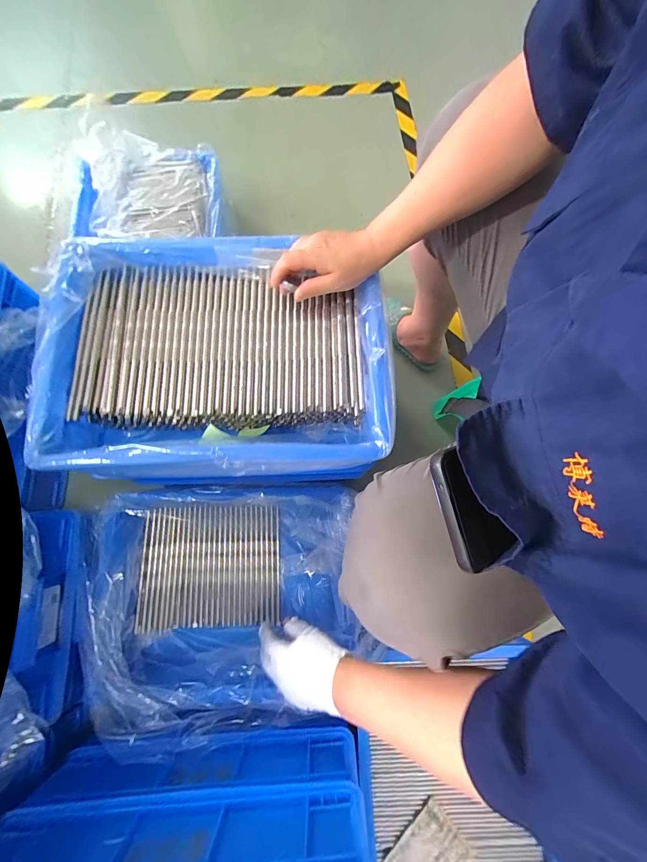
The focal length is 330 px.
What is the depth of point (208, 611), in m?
0.475
